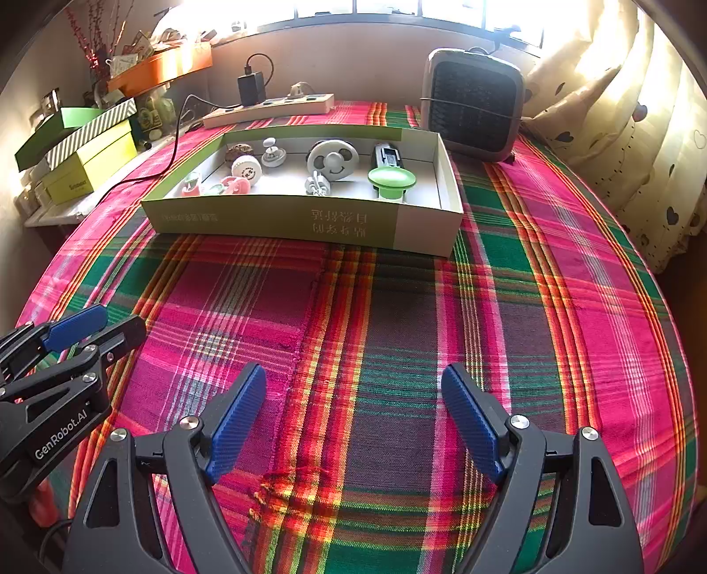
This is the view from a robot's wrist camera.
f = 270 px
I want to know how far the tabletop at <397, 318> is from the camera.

I'd say 0.139 metres.

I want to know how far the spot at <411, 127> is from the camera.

I'd say 0.339 metres.

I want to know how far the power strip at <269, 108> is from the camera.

I'd say 0.379 metres.

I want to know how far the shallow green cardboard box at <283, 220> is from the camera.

I'd say 0.162 metres.

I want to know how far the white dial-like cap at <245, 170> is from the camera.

I'd say 0.207 metres.

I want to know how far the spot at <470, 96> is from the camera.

I'd say 0.213 metres.

